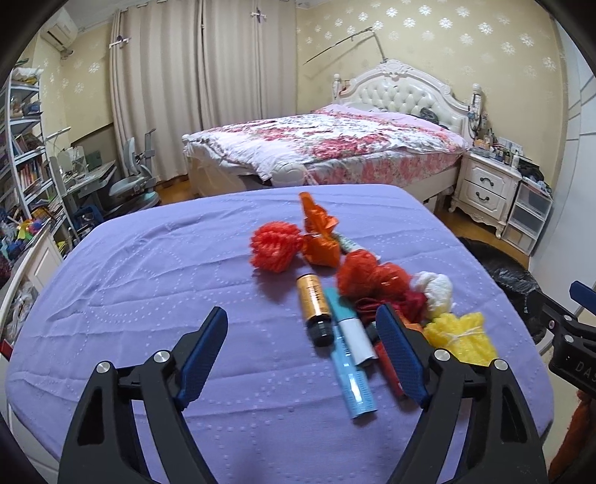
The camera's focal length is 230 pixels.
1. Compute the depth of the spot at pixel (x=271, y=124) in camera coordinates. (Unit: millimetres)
1506 millimetres.
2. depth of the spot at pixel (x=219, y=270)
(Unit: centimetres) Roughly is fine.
27 centimetres.
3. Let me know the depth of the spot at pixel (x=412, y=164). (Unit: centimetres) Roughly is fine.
99 centimetres.
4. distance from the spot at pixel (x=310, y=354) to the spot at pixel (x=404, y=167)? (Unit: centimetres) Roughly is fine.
104 centimetres.
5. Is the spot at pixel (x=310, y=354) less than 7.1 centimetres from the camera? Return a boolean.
False
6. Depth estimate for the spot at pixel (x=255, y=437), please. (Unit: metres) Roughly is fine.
0.12 metres.
